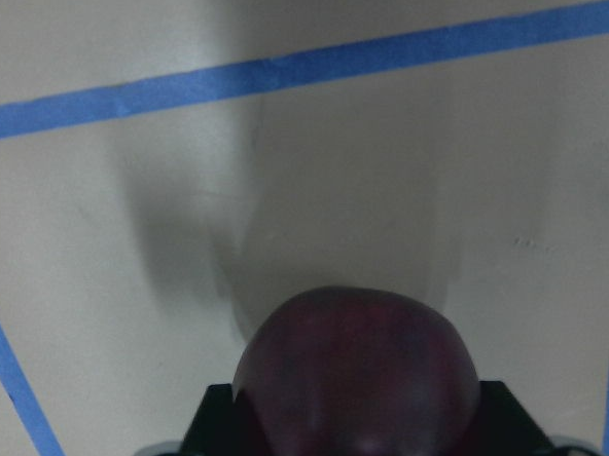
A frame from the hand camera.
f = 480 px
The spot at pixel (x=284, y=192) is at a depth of 6 inches.
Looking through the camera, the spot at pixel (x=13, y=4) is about 5 inches away.
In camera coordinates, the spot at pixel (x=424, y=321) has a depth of 6 inches.
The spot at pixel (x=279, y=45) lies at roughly 6 inches from the camera.
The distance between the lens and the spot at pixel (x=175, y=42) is 6 inches.
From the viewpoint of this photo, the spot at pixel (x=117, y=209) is 6 inches away.
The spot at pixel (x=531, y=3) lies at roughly 6 inches from the camera.
